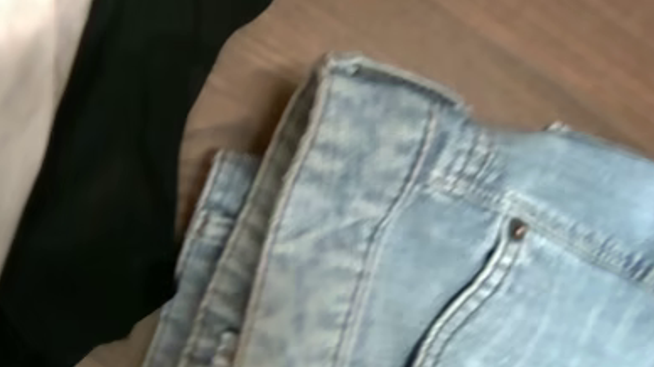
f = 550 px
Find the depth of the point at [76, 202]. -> 20 cm.
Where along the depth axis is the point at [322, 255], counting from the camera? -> 21 cm.
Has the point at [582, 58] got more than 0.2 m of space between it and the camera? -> Yes.
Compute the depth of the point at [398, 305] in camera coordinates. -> 22 cm.
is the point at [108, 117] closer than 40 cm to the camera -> Yes.
